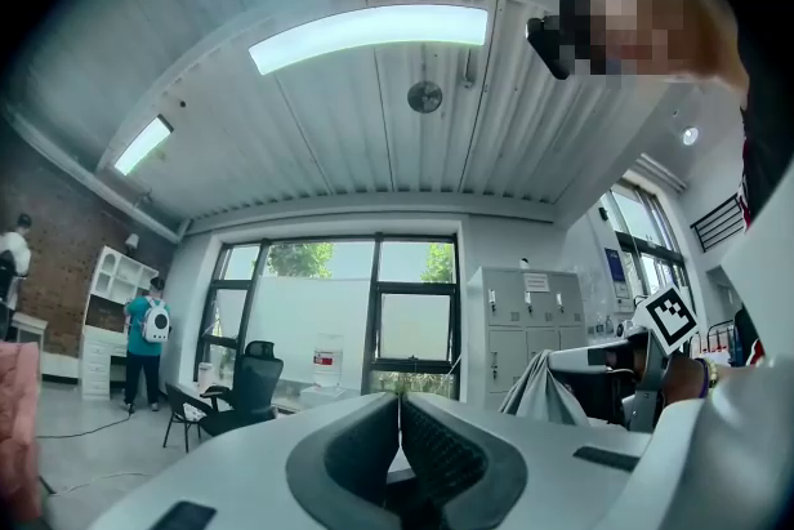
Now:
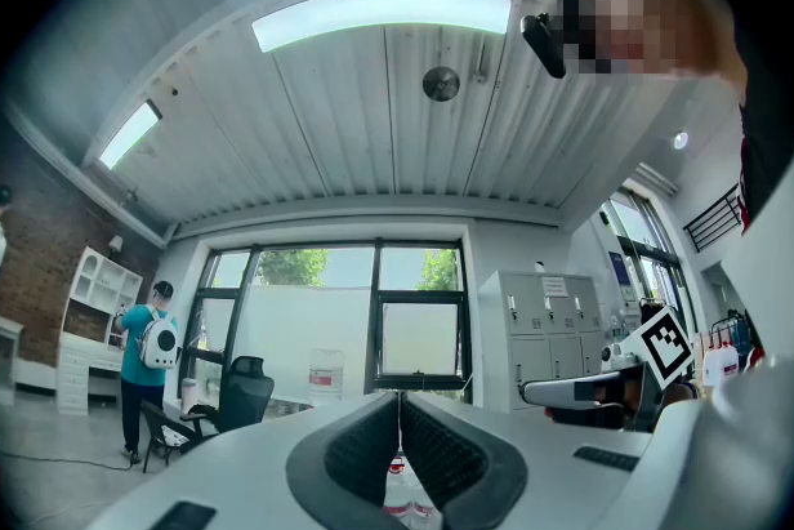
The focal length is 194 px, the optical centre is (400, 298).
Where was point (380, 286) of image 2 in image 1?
[379, 278]
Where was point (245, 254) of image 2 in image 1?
[256, 248]
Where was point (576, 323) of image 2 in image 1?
[556, 317]
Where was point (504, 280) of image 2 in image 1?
[486, 275]
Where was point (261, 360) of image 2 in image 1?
[271, 344]
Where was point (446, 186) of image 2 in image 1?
[441, 184]
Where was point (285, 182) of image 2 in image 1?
[291, 182]
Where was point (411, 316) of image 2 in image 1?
[408, 305]
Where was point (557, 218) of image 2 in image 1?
[552, 214]
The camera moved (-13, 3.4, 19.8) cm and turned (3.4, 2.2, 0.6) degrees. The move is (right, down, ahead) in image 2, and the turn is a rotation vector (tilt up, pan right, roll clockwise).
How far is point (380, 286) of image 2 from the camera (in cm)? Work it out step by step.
In image 1: (379, 278)
Lens distortion: small
Corrected for the turn = (379, 278) rotated by (-3.4, -2.2, -0.6) degrees = (371, 290)
Parallax in x = 371 - 380 = -9 px, too small to triangulate
Depth ≈ 229.9 cm
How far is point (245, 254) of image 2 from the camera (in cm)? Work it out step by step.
In image 1: (256, 248)
Lens distortion: too large to triangulate
Depth ≈ 257.1 cm
